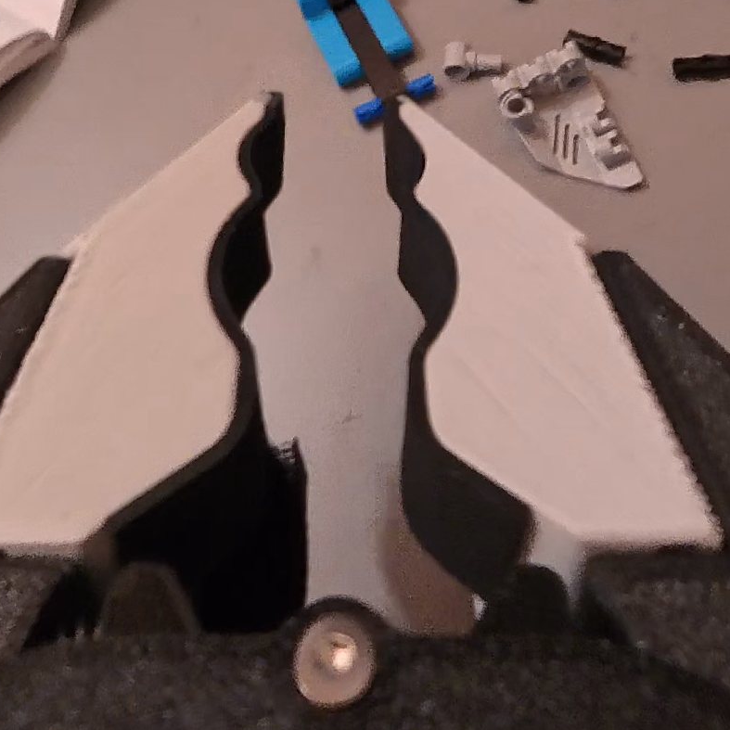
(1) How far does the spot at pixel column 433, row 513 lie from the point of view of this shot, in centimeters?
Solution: 8.2
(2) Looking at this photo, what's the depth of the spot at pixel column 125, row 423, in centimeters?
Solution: 7.6
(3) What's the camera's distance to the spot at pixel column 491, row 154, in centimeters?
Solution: 18.9
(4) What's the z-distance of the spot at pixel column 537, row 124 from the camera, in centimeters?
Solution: 18.6
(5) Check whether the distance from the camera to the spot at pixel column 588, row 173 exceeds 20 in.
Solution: No.
